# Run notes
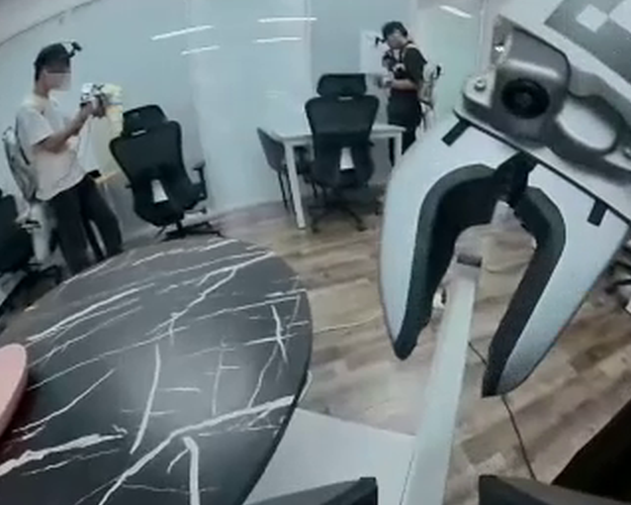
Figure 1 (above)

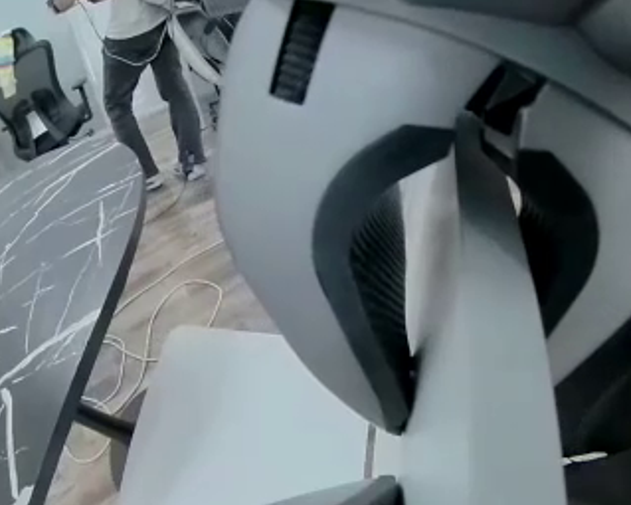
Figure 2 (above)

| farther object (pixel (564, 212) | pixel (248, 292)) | Pixel (248, 292) |
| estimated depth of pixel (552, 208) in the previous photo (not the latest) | 9.6 centimeters |
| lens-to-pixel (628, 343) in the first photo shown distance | 95.3 centimeters |
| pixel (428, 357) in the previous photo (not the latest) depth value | 116.3 centimeters |
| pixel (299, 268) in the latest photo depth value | 10.4 centimeters |
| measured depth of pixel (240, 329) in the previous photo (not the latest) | 44.1 centimeters |
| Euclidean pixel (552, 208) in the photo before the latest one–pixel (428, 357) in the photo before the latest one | 122.5 centimeters |
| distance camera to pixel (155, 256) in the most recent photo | 140.4 centimeters |
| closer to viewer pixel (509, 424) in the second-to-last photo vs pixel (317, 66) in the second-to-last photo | Pixel (509, 424) in the second-to-last photo |
